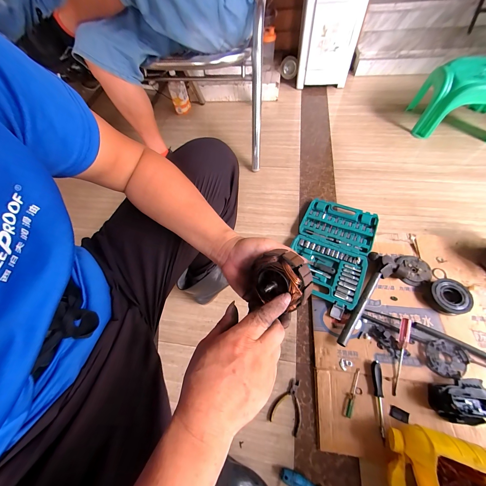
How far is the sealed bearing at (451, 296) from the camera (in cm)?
64.8
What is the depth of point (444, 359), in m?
0.562
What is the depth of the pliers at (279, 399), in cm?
57.1
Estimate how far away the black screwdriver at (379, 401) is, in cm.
53.9
